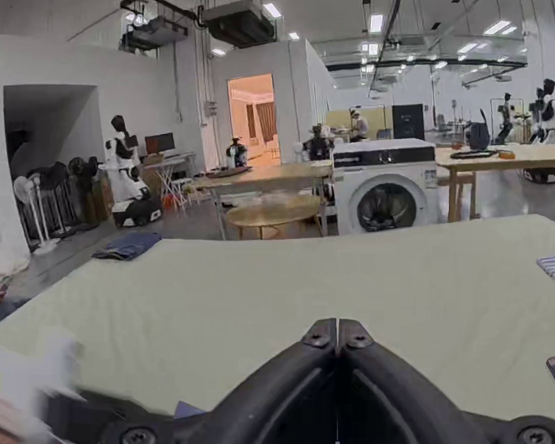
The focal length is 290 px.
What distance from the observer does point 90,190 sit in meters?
4.369

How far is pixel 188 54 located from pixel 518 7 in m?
8.301

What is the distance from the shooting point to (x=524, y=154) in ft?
4.355

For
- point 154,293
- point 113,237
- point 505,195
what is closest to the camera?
point 154,293

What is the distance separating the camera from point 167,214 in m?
4.403

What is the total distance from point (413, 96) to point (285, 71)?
363.1 cm

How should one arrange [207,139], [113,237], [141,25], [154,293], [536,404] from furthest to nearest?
[207,139] → [141,25] → [113,237] → [154,293] → [536,404]

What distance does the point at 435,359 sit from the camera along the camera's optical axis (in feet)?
1.490

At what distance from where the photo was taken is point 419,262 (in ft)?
2.639

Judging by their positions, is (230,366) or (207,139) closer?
(230,366)

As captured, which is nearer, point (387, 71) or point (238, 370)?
point (238, 370)

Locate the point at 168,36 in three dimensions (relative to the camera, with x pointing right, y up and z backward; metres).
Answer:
(-2.558, 3.858, -5.144)

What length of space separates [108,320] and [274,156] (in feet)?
21.612

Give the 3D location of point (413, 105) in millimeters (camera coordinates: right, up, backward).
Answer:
(3664, 3204, -6823)

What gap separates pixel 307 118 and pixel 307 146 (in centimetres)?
365.3

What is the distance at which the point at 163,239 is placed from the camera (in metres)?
1.359

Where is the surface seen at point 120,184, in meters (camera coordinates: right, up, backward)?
(-2.378, 0.508, -3.958)

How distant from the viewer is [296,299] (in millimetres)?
760

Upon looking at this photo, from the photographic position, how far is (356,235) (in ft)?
3.624

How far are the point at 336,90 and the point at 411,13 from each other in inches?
142.36

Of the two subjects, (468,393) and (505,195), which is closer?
(468,393)

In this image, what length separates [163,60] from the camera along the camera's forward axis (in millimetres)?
5859

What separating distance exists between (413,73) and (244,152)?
570.3cm
